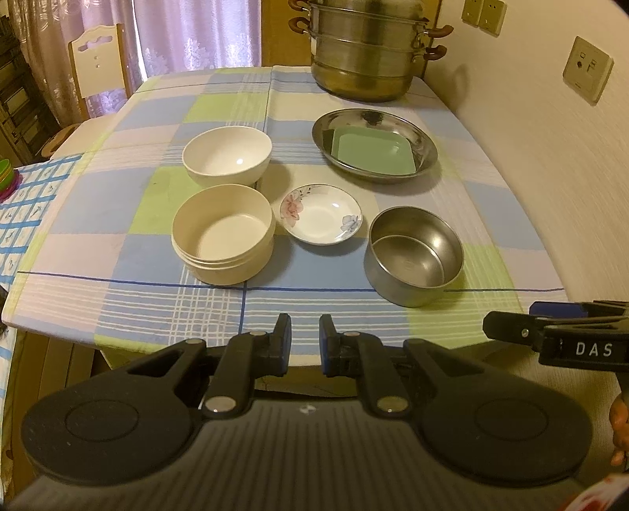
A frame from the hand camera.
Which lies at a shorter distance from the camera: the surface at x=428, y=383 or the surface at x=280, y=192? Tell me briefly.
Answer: Pretty sure it's the surface at x=428, y=383.
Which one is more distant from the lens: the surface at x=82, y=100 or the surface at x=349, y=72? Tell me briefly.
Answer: Probably the surface at x=82, y=100.
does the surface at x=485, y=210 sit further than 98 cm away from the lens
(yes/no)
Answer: No
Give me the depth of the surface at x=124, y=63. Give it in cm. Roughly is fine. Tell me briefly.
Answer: 107 cm.
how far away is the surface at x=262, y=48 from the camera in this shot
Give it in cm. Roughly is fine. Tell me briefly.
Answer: Around 70 cm.
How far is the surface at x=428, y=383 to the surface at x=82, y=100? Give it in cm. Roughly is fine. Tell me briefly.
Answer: Somewhere around 194 cm.
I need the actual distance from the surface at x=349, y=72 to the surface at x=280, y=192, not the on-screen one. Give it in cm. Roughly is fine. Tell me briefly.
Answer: Best guess: 36 cm.
